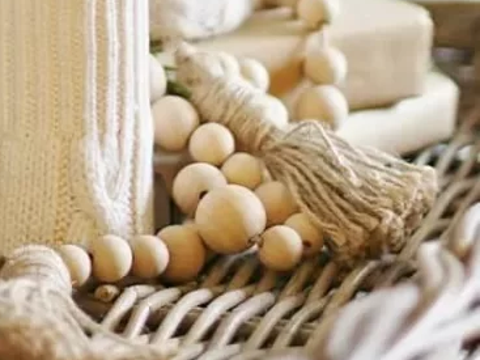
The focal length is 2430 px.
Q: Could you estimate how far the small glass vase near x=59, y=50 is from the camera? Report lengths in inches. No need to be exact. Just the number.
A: 34
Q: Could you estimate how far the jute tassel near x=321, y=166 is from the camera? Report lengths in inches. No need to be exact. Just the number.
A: 35
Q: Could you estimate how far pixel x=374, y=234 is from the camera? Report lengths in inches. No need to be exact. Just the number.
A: 34
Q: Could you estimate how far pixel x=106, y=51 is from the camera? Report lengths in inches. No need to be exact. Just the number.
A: 34
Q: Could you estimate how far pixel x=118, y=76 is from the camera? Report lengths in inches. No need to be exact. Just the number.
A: 35
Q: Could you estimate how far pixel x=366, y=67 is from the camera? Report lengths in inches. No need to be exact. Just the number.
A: 39
